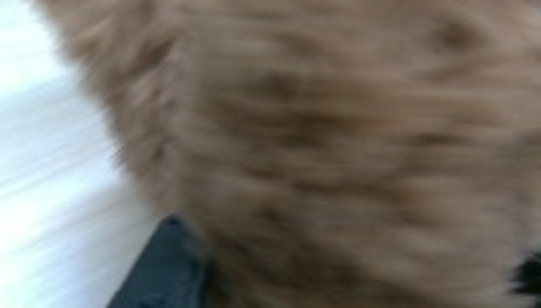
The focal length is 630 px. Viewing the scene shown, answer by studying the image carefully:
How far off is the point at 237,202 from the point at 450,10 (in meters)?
0.036

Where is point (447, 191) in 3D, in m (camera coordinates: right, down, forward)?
(0.022, 0.005, 0.076)

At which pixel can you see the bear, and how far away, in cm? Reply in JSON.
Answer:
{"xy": [381, 139], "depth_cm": 7.6}

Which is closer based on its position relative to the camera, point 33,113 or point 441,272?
point 441,272

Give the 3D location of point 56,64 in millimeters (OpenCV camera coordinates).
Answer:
(-83, -34, 253)

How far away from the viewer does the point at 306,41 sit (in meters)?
0.077

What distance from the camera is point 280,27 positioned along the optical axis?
0.078 metres

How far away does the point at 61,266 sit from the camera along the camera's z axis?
0.653ft

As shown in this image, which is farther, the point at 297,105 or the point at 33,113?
the point at 33,113

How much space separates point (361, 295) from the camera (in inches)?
3.17

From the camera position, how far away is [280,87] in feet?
0.255

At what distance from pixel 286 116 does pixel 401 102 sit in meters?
0.014

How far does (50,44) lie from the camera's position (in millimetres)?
259

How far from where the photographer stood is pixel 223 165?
83 mm

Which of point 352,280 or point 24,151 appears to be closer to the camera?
point 352,280

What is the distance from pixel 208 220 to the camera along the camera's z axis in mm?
87
